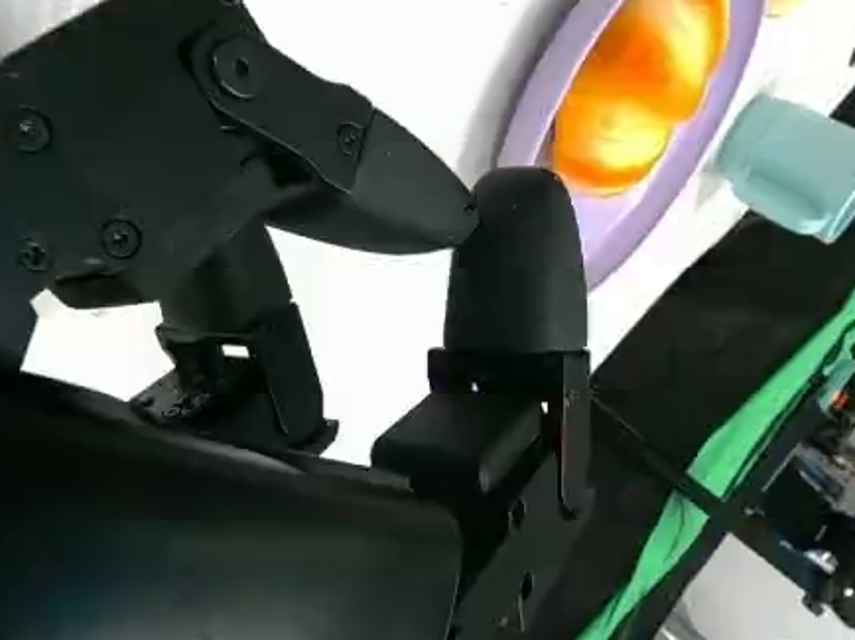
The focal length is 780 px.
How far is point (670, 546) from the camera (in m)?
0.921
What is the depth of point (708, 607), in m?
1.626
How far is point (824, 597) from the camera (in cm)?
80.2
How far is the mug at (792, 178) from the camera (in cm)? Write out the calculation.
True span ≈ 7.9 cm
Endpoints: (771, 222), (825, 115)
Apparent span = √((825 − 771)² + (222 − 115)²) = 120 px
Depth = focal length × true span / apparent span = 780 × 7.9 / 120 = 51.4 cm
